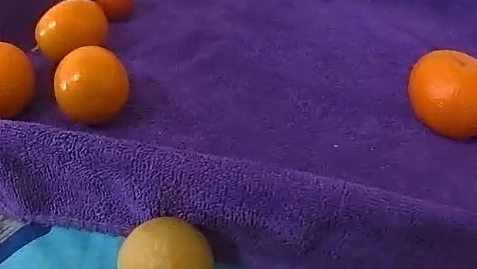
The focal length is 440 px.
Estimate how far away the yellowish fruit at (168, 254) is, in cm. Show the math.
Real size ≈ 2.7 cm
Edges: (117, 267), (208, 245)
Size in pixels = √((208 - 117)² + (267 - 245)²) = 94 px
Distance = focal length · real size / size in pixels = 440 · 2.7 / 94 = 12.6 cm
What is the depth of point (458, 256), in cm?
10.7
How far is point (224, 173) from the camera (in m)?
0.12
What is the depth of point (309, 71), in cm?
19.5
